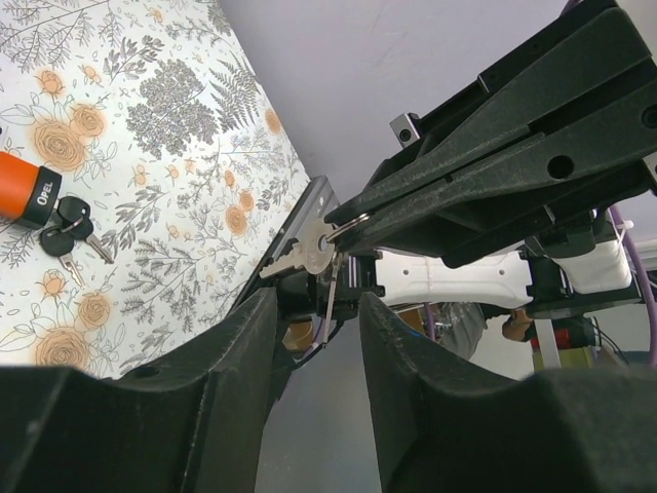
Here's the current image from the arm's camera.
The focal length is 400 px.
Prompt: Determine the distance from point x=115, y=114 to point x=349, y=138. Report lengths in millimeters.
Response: 405 mm

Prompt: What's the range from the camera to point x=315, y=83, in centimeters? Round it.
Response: 65 cm

